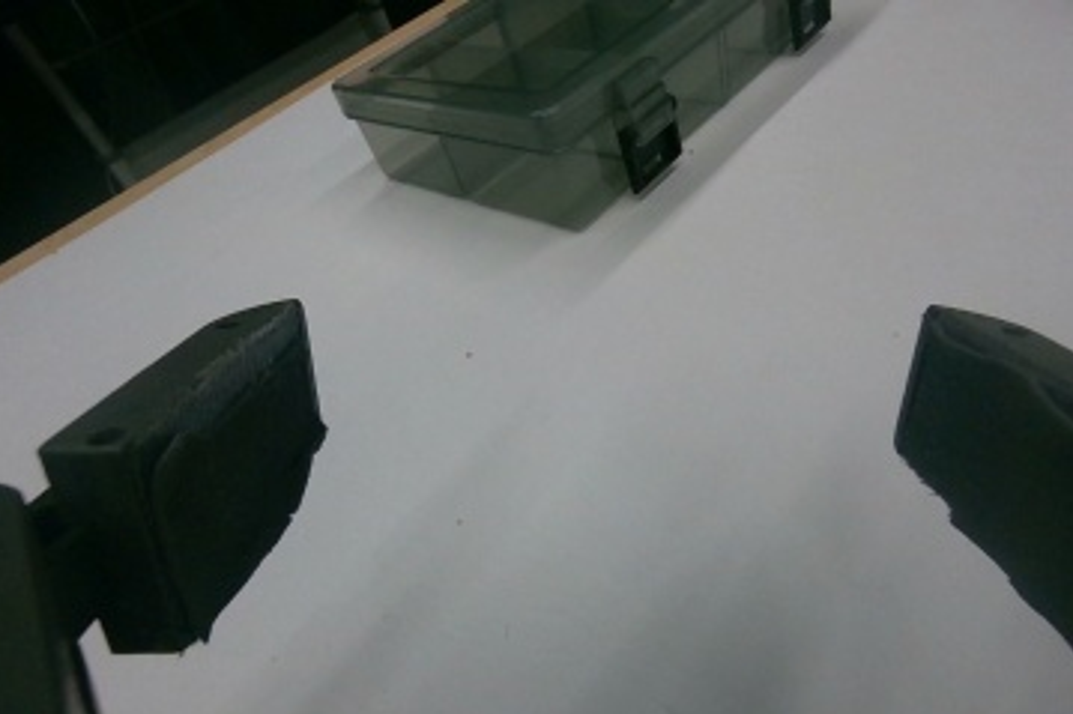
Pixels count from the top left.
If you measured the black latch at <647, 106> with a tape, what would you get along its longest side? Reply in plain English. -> Estimated 1.5 inches.
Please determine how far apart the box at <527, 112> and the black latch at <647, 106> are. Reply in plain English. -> About 1.7 inches apart.
